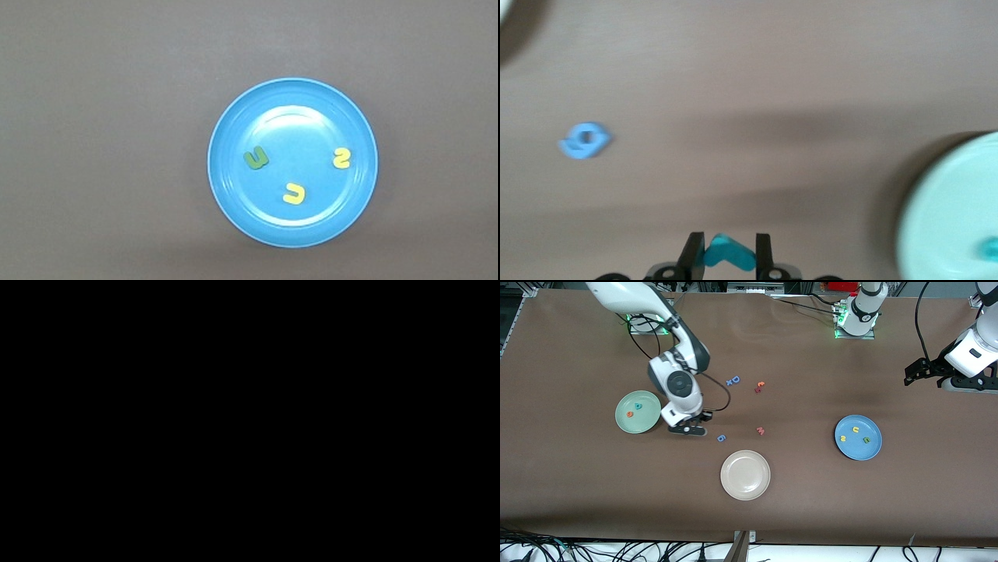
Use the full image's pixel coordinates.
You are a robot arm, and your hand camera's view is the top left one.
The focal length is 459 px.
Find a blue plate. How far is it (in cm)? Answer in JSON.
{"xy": [257, 214], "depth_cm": 55.2}
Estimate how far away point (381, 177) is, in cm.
55.9
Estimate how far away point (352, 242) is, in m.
0.568
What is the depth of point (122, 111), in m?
0.543
